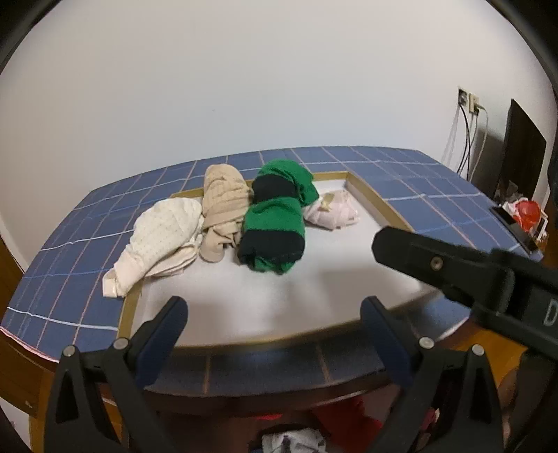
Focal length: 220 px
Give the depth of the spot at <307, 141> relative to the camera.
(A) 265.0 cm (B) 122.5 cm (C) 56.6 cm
C
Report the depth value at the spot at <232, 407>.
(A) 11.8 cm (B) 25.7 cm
A
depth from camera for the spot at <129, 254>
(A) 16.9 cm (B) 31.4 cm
A
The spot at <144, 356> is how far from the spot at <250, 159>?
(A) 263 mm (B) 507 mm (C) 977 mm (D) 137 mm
B
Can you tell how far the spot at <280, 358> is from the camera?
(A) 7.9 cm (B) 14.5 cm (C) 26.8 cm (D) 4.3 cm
B
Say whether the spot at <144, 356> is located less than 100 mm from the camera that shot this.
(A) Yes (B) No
A
